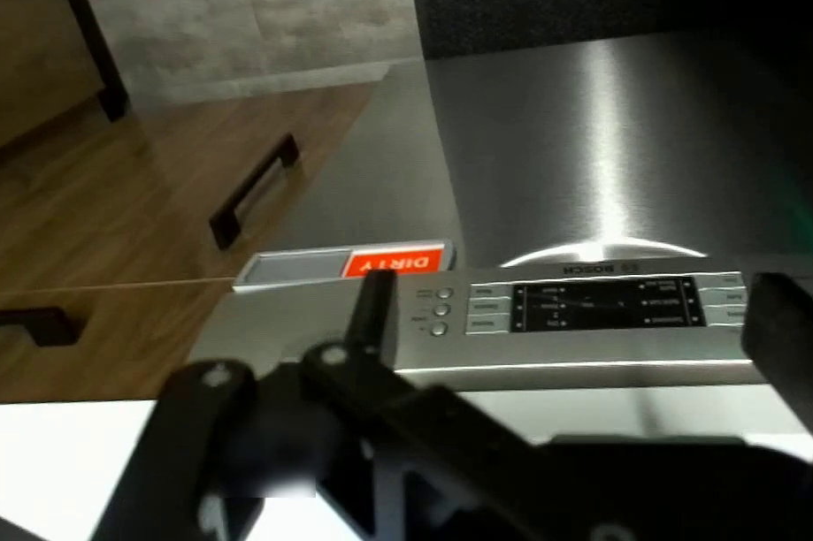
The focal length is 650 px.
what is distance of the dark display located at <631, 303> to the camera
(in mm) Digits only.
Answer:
422
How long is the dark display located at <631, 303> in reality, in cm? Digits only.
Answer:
11.9
